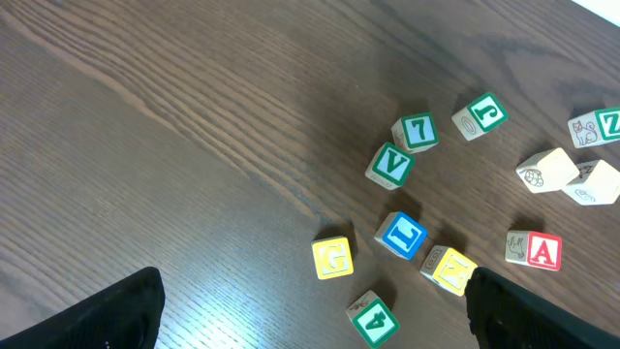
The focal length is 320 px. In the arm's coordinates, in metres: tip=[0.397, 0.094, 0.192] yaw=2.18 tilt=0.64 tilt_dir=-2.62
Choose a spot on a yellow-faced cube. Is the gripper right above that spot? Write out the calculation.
Yellow-faced cube: at (330, 248)
Going straight down, the gripper lands at: (297, 249)
Gap right in the image: about 0.027 m
Gap up in the image: about 0.003 m
Image right, in the arm's axes = (cos(yaw), sin(yaw)) = (cos(2.18), sin(2.18)) = (-0.572, 0.820)
Image up, in the arm's axes = (-sin(yaw), cos(yaw)) = (-0.820, -0.572)
Move = gap right * image right + gap up * image up = 0.027 * (-0.572, 0.820) + 0.003 * (-0.820, -0.572) = (-0.018, 0.020) m
Target = tip + move = (0.397, 0.094) + (-0.018, 0.020) = (0.379, 0.114) m
Length of the move = sqrt((-0.018)^2 + 0.020^2) = 0.027 m
Lined up (within 0.02 m)? 0.027 >= 0.02, so no
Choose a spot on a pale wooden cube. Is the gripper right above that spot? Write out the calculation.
Pale wooden cube: at (547, 171)
Going straight down, the gripper lands at: (297, 249)
Gap right in the image: about 0.223 m
Gap up in the image: about 0.071 m
Image right, in the arm's axes = (cos(yaw), sin(yaw)) = (cos(2.18), sin(2.18)) = (-0.572, 0.820)
Image up, in the arm's axes = (-sin(yaw), cos(yaw)) = (-0.820, -0.572)
Move = gap right * image right + gap up * image up = 0.223 * (-0.572, 0.820) + 0.071 * (-0.820, -0.572) = (-0.186, 0.142) m
Target = tip + move = (0.397, 0.094) + (-0.186, 0.142) = (0.211, 0.236) m
Length of the move = sqrt((-0.186)^2 + 0.142^2) = 0.234 m
Lined up (within 0.02 m)? 0.234 >= 0.02, so no
